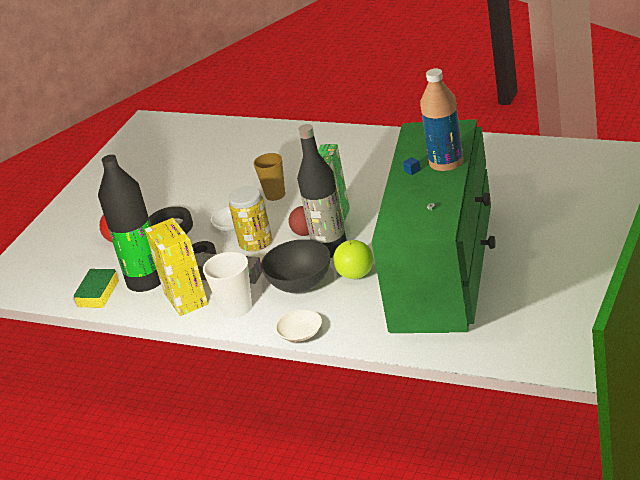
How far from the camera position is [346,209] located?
2942 millimetres

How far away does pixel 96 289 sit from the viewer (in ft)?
9.263

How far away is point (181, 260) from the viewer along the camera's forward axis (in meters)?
2.686

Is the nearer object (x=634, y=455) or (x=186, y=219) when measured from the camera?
(x=634, y=455)

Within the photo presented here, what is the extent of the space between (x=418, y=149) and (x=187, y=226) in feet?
1.961

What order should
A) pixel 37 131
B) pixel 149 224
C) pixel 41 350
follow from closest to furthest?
pixel 149 224, pixel 41 350, pixel 37 131

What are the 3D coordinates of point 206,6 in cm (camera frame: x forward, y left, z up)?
(578.9, 49.4, 101.7)

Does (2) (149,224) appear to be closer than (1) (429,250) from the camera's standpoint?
No

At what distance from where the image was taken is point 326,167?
273.3 centimetres

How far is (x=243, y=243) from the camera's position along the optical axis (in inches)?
113.64

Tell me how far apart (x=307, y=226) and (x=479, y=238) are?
0.381m

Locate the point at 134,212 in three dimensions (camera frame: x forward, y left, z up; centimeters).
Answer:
(274.1, 38.2, 5.7)

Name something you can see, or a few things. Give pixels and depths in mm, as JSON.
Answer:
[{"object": "bottle", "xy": [441, 124], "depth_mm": 2564}, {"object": "cup", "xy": [229, 283], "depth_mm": 2649}]

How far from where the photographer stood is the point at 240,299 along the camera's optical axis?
2.686 m

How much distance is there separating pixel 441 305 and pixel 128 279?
714mm

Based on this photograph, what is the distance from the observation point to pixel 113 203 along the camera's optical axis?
2717 millimetres

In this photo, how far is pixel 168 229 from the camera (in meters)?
2.714

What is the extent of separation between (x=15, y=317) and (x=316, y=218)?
0.697 meters
